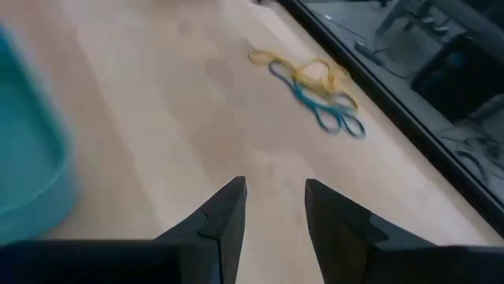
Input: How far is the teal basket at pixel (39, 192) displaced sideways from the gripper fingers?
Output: left 10.9 centimeters
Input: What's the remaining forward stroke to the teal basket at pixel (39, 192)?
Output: 0.6 centimeters
